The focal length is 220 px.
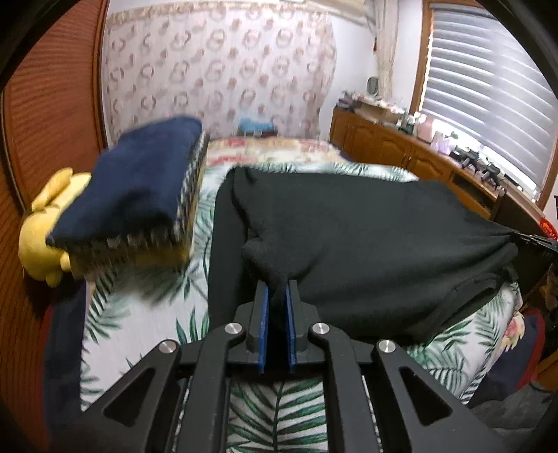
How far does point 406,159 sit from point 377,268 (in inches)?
62.31

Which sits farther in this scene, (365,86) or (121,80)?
(365,86)

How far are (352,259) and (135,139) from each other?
34.8cm

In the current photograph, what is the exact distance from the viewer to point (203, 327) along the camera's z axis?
6.21 inches

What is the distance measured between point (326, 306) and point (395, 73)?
246.7 centimetres

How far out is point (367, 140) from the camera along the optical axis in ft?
5.624

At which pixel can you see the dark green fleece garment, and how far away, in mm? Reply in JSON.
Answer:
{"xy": [366, 237], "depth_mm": 217}

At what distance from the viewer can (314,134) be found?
84.68 inches

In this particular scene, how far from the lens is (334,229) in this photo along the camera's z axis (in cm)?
22.5

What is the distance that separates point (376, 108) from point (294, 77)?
2.792 ft

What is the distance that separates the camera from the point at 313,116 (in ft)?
6.626

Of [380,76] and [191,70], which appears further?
[380,76]

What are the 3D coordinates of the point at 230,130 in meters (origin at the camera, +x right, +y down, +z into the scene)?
(-0.452, -0.989, 1.910)

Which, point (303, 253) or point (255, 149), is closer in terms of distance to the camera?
point (303, 253)

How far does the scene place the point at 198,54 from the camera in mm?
1316

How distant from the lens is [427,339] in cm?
14.5

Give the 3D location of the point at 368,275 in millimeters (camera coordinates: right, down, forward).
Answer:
(79, 38, 171)

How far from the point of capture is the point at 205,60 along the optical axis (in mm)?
1380
